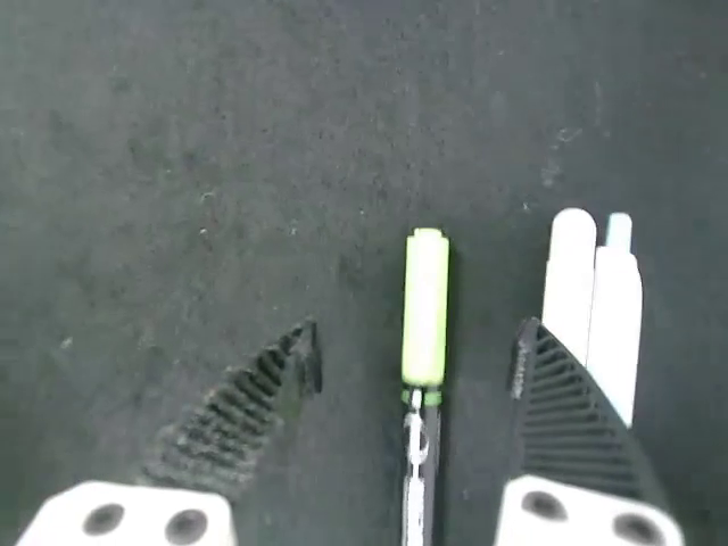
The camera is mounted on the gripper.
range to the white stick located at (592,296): 143 mm
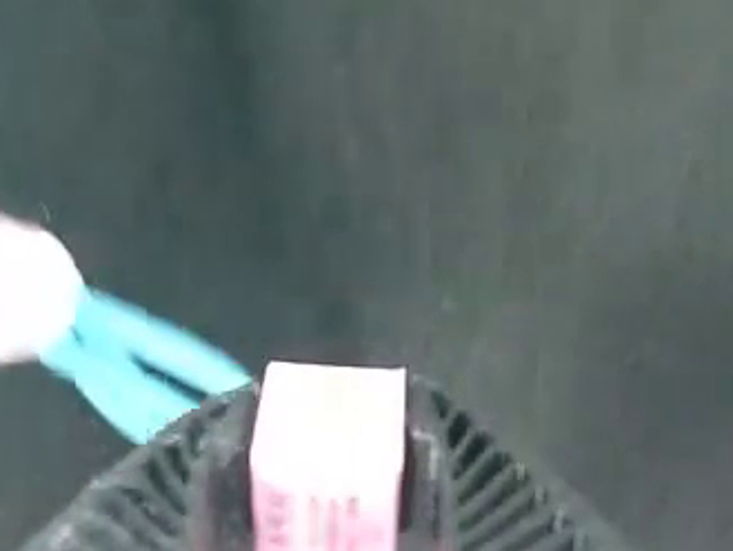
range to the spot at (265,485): 114 mm
